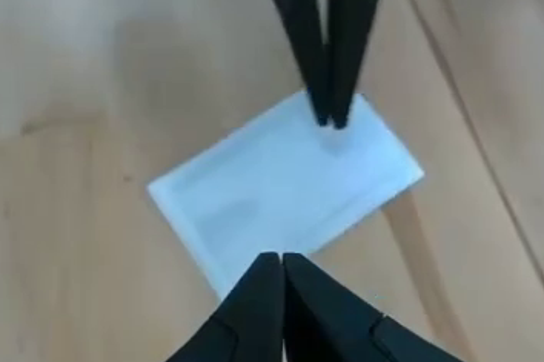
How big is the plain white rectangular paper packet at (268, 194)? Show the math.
Real size ≈ 8.9 cm
Endpoints: (186, 246), (384, 122)
Apparent size = sqrt((384 - 186)^2 + (246 - 122)^2) = 234 px
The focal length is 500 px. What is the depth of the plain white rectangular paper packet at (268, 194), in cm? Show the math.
Depth = focal length * real size / apparent size = 500 * 8.9 / 234 = 19.0 cm
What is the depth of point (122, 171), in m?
0.189
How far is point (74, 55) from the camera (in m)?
0.200
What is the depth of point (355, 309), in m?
0.078
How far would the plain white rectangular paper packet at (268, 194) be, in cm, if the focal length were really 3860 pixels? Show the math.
Depth = focal length * real size / apparent size = 3860 * 8.9 / 234 = 146.8 cm
